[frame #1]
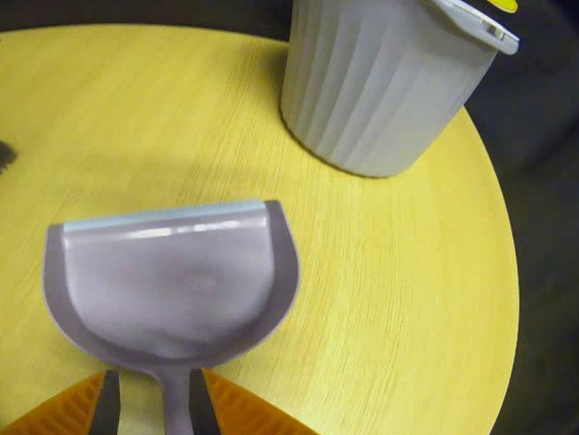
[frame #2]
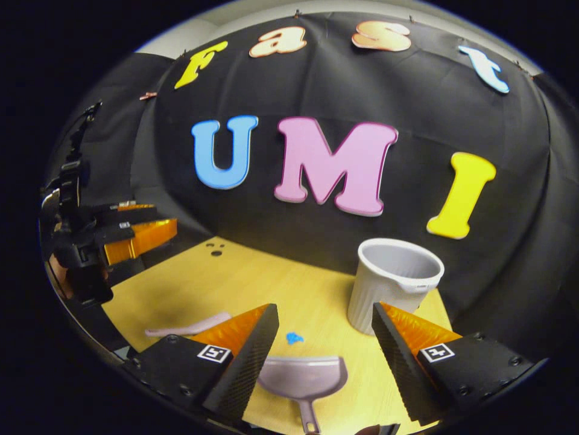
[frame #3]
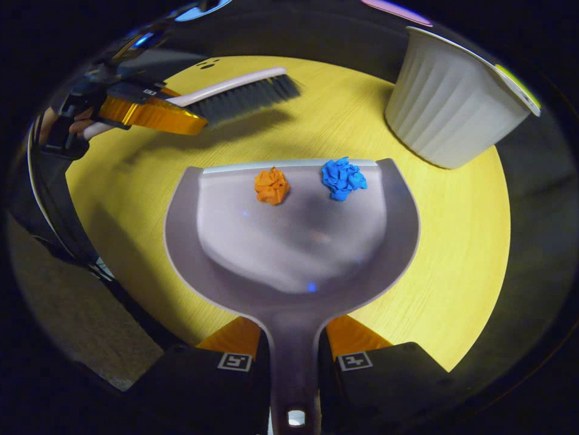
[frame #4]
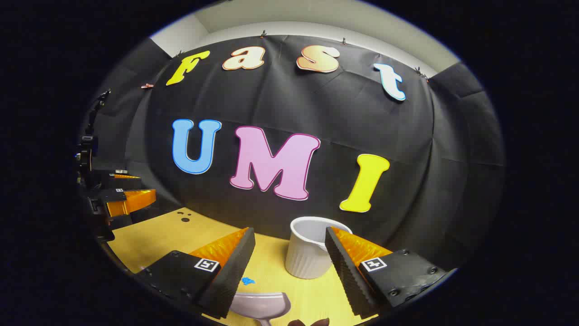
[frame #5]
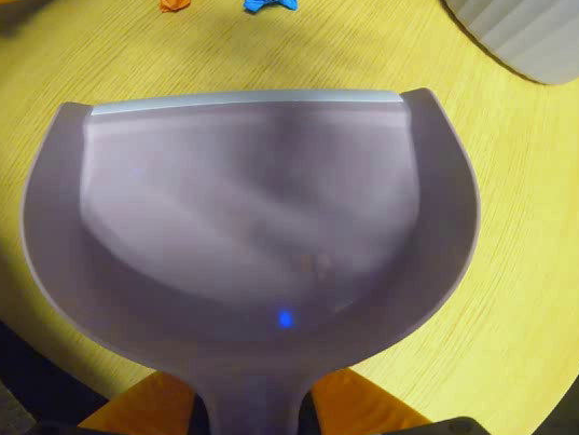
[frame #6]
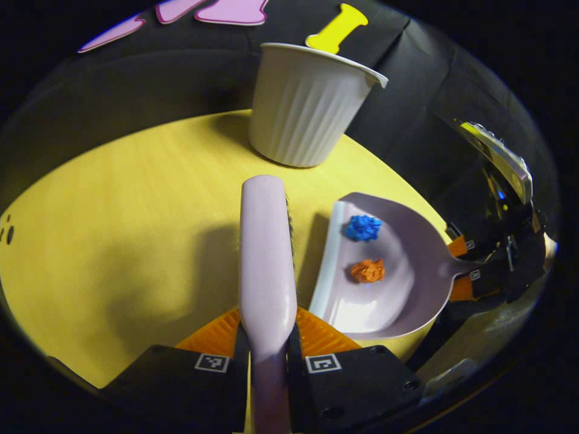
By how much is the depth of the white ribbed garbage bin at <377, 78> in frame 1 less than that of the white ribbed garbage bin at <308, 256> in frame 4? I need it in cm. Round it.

10

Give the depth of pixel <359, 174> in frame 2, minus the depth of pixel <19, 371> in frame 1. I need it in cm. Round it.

32

